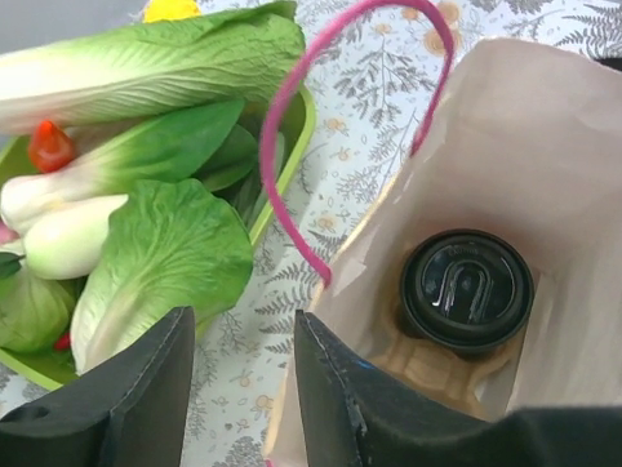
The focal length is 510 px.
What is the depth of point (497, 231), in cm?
35.4
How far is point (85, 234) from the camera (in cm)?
40.3
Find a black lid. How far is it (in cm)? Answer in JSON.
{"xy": [466, 281], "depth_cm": 35.0}
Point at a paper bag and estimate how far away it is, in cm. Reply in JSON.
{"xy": [543, 152], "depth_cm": 27.3}
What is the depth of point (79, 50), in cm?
41.9
